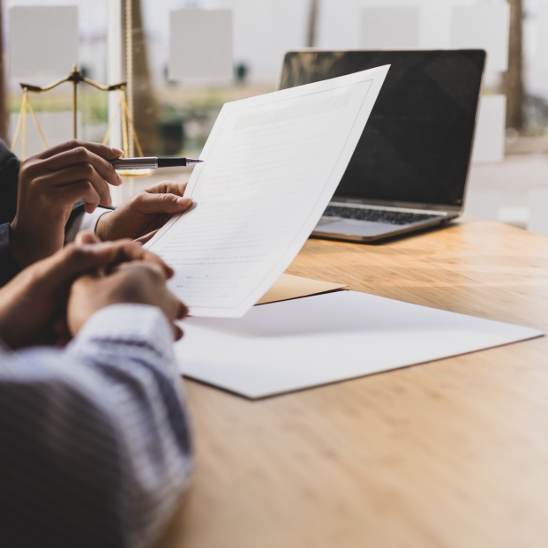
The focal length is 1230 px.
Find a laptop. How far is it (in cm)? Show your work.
Location: (401, 139)
Edge pixels: (385, 238), (413, 49)
Size in the image = √((413 − 385)² + (238 − 49)²) = 191 px
Actual size ≈ 24.5 cm
Depth = focal length × actual size / size in the image = 1230 × 24.5 / 191 = 157.8 cm
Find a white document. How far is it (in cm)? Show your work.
Location: (328, 341)
Edge pixels: (177, 355), (540, 331)
Size in the image = √((540 − 177)² + (355 − 331)²) = 364 px
Actual size ≈ 30.6 cm
Depth = focal length × actual size / size in the image = 1230 × 30.6 / 364 = 103.4 cm
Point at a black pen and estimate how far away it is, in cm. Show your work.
Location: (153, 162)
Edge pixels: (113, 164), (204, 161)
Size in the image = √((204 − 113)² + (164 − 161)²) = 91 px
Actual size ≈ 9.2 cm
Depth = focal length × actual size / size in the image = 1230 × 9.2 / 91 = 124.4 cm
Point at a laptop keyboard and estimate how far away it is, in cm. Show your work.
Location: (376, 215)
Edge pixels: (325, 211), (439, 216)
Size in the image = √((439 − 325)² + (216 − 211)²) = 114 px
Actual size ≈ 14.5 cm
Depth = focal length × actual size / size in the image = 1230 × 14.5 / 114 = 156.4 cm
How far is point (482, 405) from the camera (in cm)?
92.9
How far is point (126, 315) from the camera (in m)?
0.863
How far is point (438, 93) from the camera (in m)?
1.560
